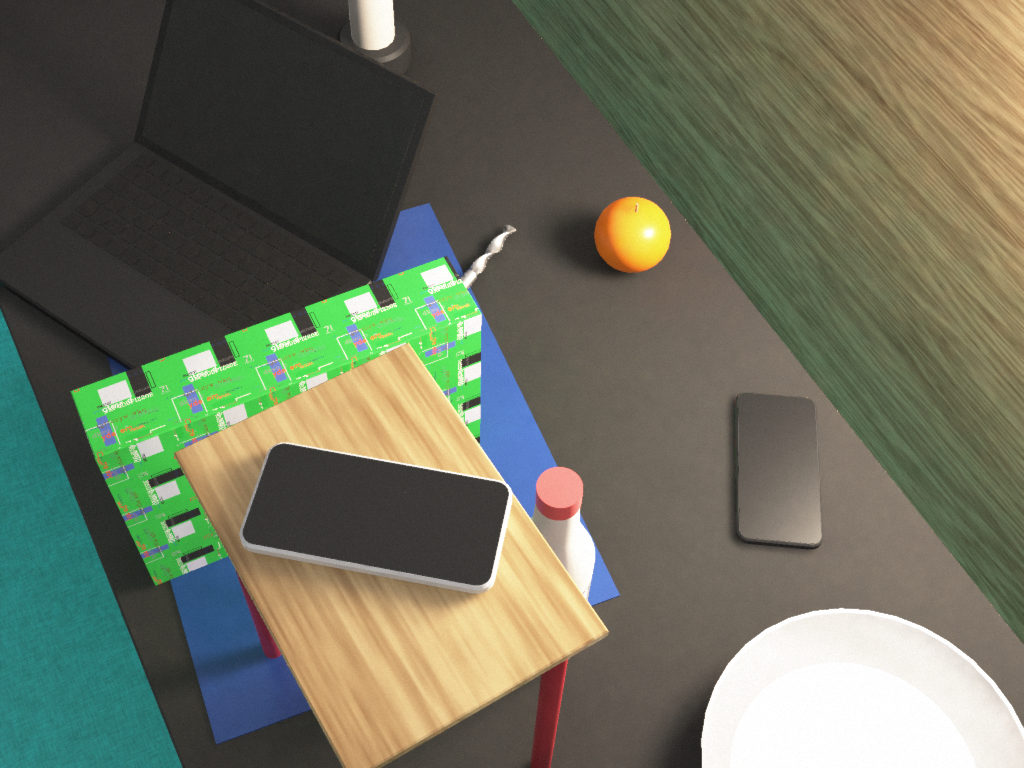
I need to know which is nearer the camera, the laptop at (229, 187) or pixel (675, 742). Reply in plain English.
Should be pixel (675, 742).
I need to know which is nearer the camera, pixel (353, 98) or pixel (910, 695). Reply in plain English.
Should be pixel (910, 695).
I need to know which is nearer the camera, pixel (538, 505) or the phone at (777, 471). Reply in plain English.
Should be pixel (538, 505).
